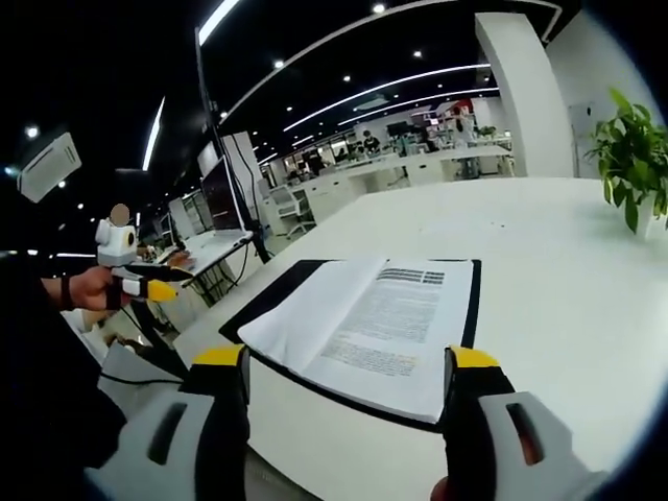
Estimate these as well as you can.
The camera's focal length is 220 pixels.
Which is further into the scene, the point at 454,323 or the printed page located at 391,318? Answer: the printed page located at 391,318
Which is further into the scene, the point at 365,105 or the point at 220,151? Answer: the point at 365,105
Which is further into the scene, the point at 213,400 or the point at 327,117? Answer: the point at 327,117
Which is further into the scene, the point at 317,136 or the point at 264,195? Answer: the point at 317,136
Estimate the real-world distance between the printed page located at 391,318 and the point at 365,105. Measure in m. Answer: Around 6.27 m, point to point.
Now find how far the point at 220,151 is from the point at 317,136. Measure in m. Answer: Roughly 5.43 m.
